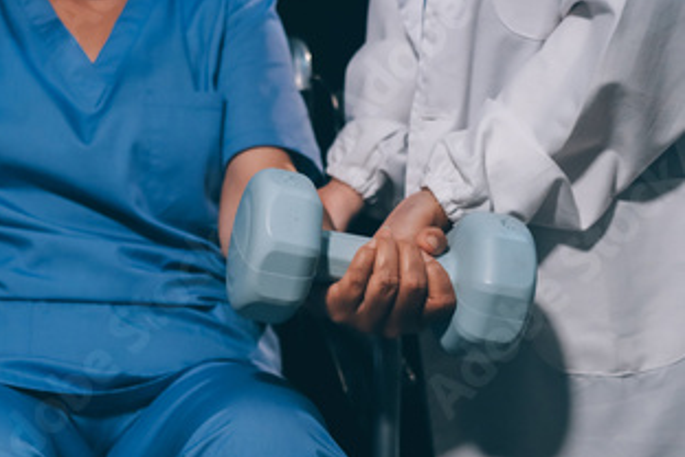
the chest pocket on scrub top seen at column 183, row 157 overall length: 0.15 m
